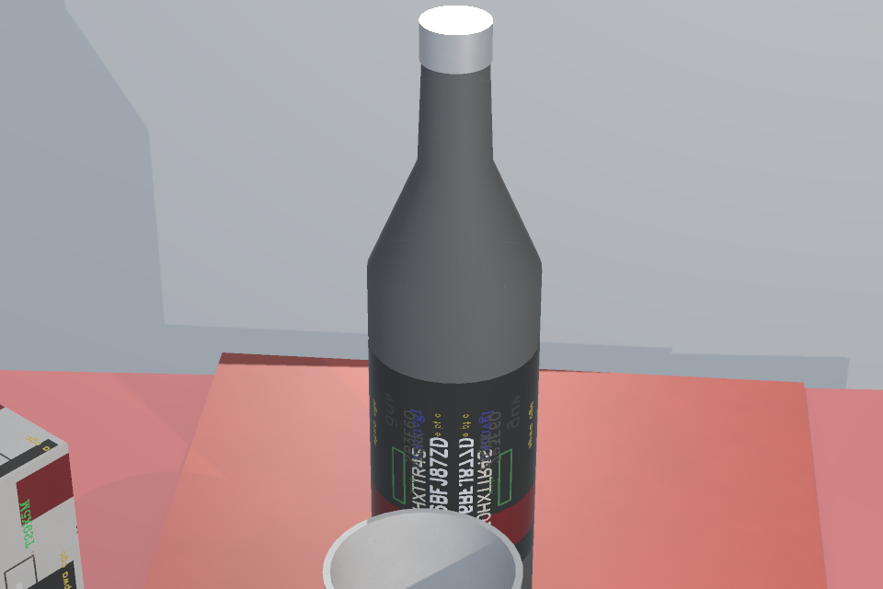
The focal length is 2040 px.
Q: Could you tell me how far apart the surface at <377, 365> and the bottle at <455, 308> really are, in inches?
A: 2.2
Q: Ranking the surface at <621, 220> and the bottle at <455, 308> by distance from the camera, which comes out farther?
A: surface at <621, 220>
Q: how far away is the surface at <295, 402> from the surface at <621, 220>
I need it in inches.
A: 13.0
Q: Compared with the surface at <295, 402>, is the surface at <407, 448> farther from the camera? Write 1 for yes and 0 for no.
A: 0
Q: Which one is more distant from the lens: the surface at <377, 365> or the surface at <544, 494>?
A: surface at <544, 494>
